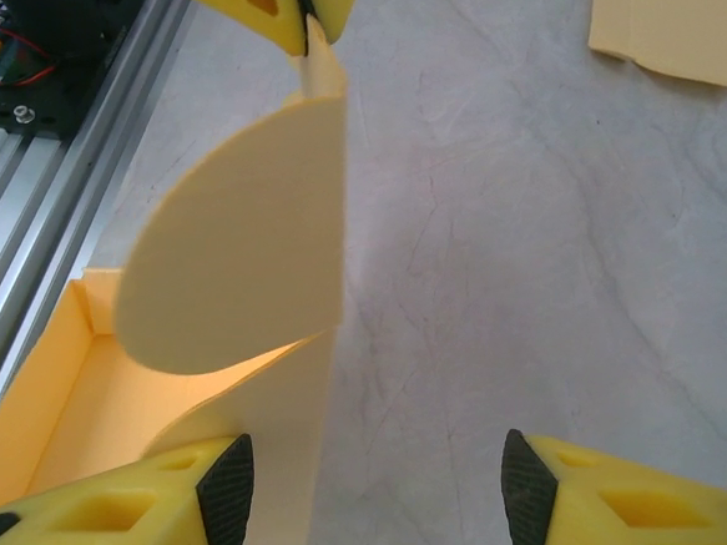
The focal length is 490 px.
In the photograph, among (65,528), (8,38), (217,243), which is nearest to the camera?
(65,528)

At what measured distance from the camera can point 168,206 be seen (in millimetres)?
77

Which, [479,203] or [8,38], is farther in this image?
[8,38]

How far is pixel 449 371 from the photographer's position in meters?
0.313

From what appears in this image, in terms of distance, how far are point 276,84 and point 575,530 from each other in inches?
16.34

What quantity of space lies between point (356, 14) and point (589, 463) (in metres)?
0.473

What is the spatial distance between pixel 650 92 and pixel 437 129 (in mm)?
202

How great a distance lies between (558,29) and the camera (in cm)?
46.3

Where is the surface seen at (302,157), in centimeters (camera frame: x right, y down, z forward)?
(-1.0, -1.9, 8.4)

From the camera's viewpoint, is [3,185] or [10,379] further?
[3,185]

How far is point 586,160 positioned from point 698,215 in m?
0.094

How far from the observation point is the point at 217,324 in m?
0.089

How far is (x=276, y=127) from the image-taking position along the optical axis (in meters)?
0.080

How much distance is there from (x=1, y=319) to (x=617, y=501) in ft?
1.198

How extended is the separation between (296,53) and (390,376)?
0.242m

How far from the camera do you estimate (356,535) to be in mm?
269

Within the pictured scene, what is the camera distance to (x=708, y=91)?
17.14 inches

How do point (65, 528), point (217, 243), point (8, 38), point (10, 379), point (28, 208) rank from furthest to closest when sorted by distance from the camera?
point (8, 38) → point (28, 208) → point (10, 379) → point (217, 243) → point (65, 528)

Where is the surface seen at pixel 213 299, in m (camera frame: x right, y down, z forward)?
(-0.026, 0.005, 0.087)

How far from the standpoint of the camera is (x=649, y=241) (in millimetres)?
363

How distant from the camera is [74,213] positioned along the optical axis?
1.169 feet

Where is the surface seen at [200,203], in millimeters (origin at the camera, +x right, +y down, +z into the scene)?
(-26, -11, 79)

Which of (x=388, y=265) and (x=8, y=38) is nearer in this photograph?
(x=388, y=265)
